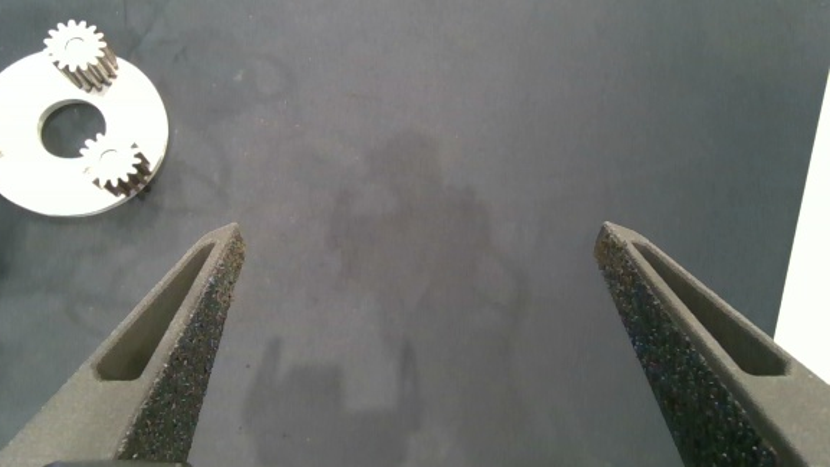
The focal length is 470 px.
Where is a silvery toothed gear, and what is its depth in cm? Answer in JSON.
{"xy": [76, 51], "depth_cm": 33.7}
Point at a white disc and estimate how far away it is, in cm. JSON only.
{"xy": [42, 180], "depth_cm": 34.9}
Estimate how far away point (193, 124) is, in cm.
37.8
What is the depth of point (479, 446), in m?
0.359
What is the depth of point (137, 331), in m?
0.088
